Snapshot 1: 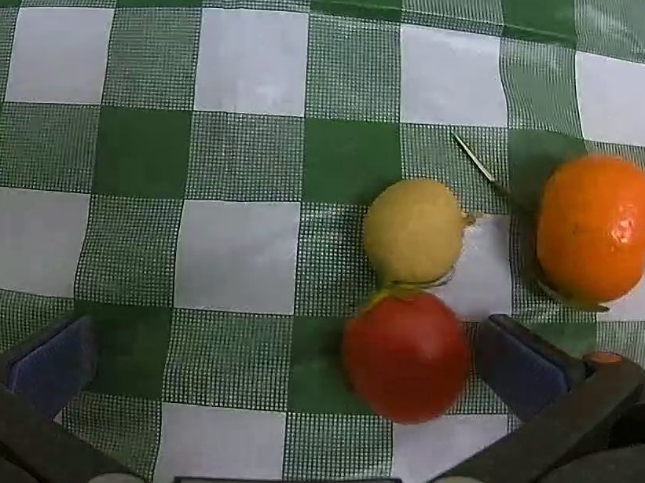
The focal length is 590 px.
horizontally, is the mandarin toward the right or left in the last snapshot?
right
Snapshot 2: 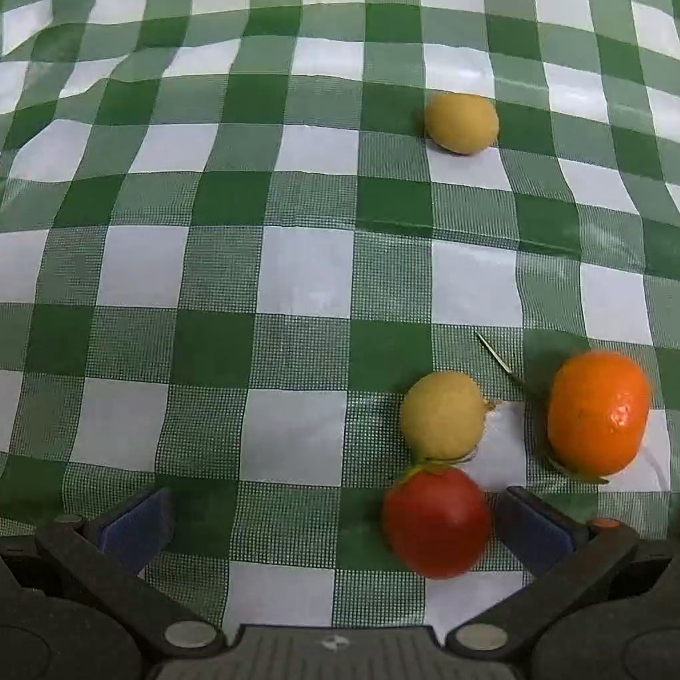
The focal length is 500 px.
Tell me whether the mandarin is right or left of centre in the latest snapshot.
right
